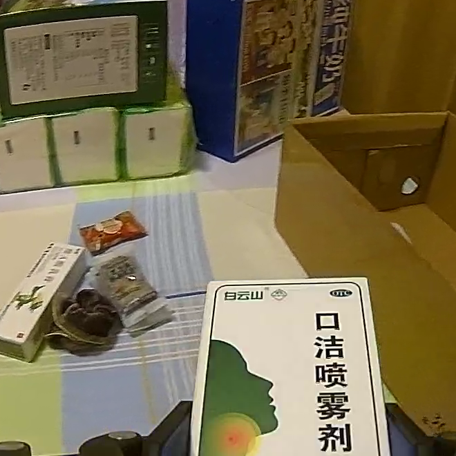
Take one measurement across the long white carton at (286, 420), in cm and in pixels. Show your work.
Real size ≈ 5.1 cm
Opposite edges: (192, 418), (386, 424)
Apparent size = sqrt((386 - 192)^2 + (424 - 418)^2) = 194 px
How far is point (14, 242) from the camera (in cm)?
49.9
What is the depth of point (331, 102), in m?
0.81
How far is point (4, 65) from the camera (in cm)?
47.1
